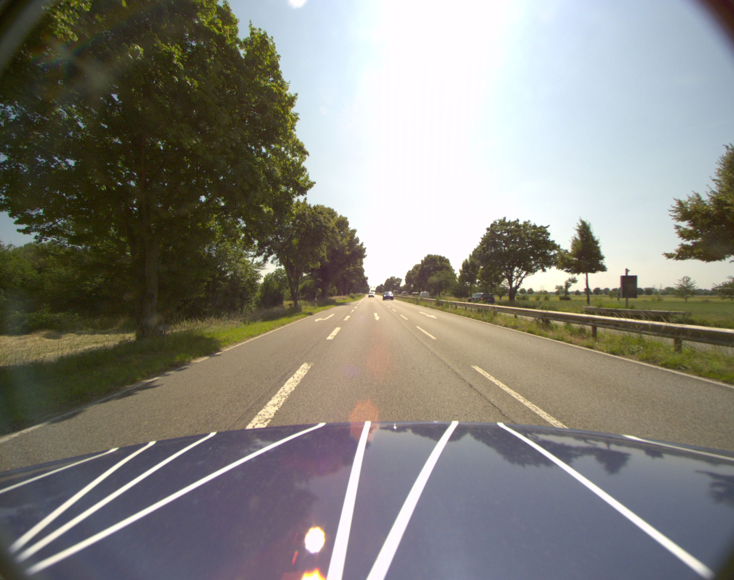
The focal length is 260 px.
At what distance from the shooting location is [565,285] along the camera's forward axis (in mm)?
71559

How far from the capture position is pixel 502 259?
104ft

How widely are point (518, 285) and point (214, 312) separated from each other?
3699 centimetres

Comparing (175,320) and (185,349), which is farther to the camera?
(175,320)

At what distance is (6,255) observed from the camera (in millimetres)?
21323

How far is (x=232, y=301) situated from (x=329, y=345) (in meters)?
20.7

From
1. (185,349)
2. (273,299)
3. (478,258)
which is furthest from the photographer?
(273,299)

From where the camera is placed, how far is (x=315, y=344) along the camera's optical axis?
844cm

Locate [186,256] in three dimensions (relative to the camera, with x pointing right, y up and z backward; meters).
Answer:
(-6.58, 1.31, -9.34)

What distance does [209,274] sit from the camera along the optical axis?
9.84m

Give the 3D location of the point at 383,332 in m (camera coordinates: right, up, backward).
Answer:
(0.62, -1.61, -10.60)

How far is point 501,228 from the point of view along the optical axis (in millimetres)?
33657

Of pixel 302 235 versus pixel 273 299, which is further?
pixel 273 299

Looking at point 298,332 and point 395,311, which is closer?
point 298,332

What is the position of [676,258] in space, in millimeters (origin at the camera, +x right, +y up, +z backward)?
(19891, 2213, -16623)

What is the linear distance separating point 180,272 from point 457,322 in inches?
466

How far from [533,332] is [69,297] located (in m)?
34.6

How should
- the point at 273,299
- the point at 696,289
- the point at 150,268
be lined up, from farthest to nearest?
the point at 696,289 → the point at 273,299 → the point at 150,268

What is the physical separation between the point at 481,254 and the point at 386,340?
98.4 ft

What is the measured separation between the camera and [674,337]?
537 centimetres

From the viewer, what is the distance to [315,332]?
11.1 meters

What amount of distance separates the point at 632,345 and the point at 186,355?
11325mm

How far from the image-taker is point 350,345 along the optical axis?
8191mm
